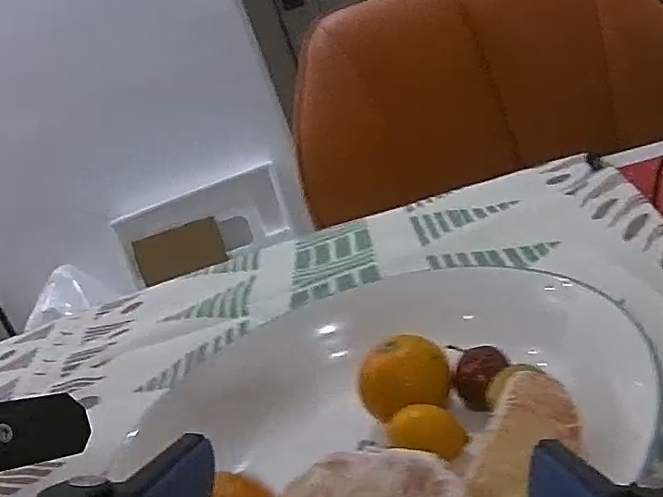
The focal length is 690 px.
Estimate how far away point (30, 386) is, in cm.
45.6
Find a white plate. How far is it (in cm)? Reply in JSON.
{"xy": [273, 404], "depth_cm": 30.7}
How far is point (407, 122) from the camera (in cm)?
73.4
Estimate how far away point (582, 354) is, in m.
0.25
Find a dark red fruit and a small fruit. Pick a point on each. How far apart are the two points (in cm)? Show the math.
Dark red fruit: at (479, 363), depth ≈ 27.0 cm
Small fruit: at (402, 371), depth ≈ 26.7 cm
Gap across the image ≈ 3.1 cm
Depth gap = 27.0 − 26.7 = 0.3 cm
Total distance = √(gap across the image² + depth gap²) = √(3.1² + 0.3²) = 3.1 cm
